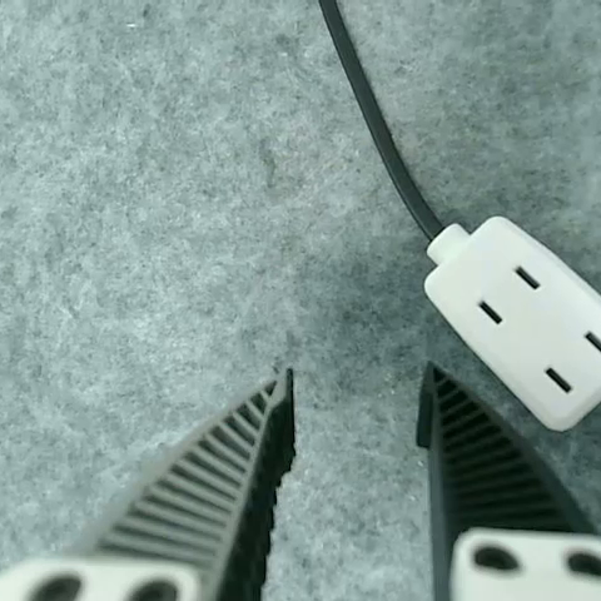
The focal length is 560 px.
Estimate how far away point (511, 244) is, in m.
0.137
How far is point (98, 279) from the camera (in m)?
0.185
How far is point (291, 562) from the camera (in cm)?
16.2
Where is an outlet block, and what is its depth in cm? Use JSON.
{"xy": [539, 323], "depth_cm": 13.1}
